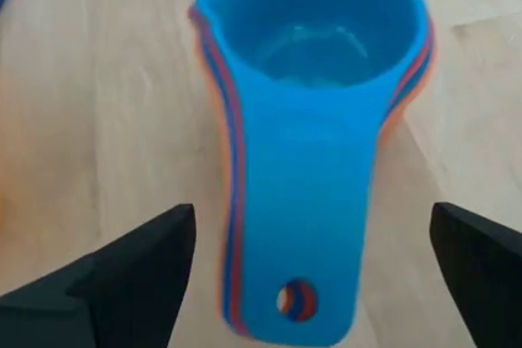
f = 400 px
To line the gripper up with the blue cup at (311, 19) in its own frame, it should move 5 millimetres to the right and 49 millimetres up.
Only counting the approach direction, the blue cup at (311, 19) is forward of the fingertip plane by 73 millimetres.
